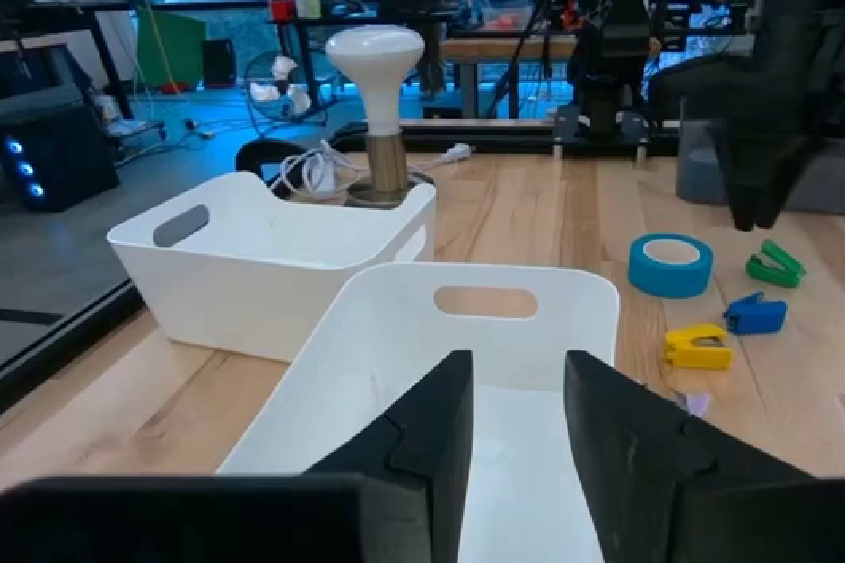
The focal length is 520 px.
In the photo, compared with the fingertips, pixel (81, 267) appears higher.
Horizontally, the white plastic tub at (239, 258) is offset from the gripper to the left.
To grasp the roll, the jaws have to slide right.
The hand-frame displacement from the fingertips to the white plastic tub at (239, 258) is 14.5 cm left, 3.2 cm down and 18.3 cm forward.
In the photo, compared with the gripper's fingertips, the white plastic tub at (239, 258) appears higher.
